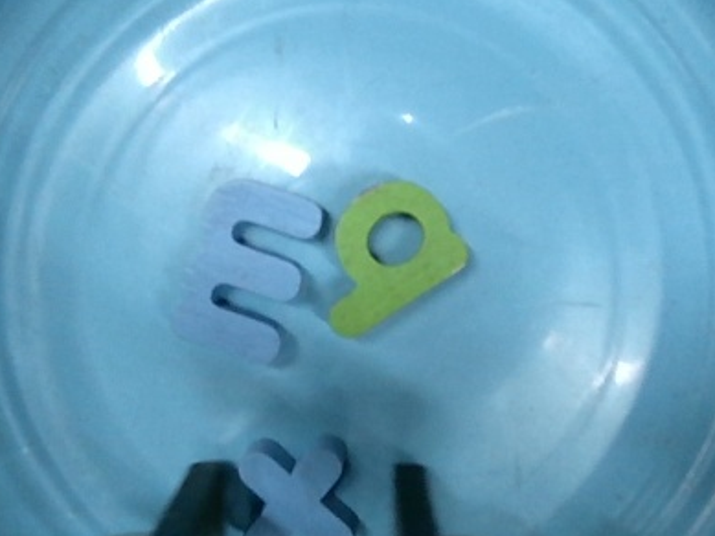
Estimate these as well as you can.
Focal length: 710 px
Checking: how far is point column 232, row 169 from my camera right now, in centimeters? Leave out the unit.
15.5
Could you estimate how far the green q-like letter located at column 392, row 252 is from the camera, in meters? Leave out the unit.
0.153
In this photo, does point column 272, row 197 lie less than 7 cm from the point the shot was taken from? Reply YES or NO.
NO
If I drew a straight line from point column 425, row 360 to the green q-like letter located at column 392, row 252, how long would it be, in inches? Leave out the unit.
1.0
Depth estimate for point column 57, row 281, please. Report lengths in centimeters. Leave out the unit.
15.8
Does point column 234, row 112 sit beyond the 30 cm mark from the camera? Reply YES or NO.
NO
